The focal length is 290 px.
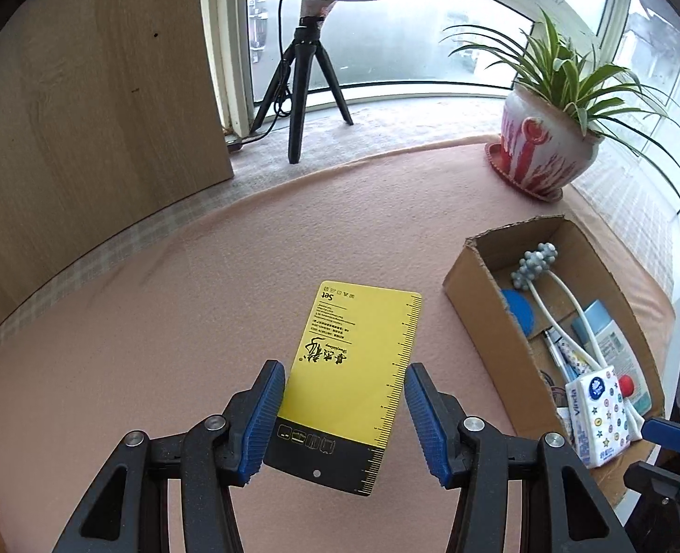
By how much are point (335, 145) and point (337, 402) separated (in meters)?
0.358

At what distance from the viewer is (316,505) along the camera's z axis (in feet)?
0.492

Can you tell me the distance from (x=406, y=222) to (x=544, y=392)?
0.212m

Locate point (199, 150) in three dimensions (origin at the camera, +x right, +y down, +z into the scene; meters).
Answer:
(-0.163, -0.147, 0.283)

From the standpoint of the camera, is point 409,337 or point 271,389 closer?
point 271,389

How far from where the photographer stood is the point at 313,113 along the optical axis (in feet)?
1.446

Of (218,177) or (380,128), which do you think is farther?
(380,128)

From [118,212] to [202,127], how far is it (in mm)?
141

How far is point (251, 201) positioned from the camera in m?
0.297

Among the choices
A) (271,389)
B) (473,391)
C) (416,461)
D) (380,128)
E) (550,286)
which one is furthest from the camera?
(380,128)

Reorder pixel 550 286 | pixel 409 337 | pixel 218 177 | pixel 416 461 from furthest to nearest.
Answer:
pixel 218 177
pixel 550 286
pixel 416 461
pixel 409 337

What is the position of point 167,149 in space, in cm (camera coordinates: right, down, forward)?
(-19.3, -14.5, 25.9)

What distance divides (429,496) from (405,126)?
0.500m

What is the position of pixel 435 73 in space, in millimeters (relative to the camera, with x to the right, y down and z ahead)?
(222, -485, 532)

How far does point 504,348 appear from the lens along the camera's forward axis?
17.7 centimetres

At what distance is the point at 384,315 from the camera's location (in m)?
0.129

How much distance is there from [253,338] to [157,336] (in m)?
0.091

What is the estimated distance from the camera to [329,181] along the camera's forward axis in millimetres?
325

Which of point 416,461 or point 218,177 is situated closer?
point 416,461

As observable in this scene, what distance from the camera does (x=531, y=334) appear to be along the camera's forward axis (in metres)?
0.221

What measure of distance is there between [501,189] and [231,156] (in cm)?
38.2

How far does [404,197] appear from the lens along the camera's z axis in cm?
31.8

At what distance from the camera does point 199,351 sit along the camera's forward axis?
208 mm
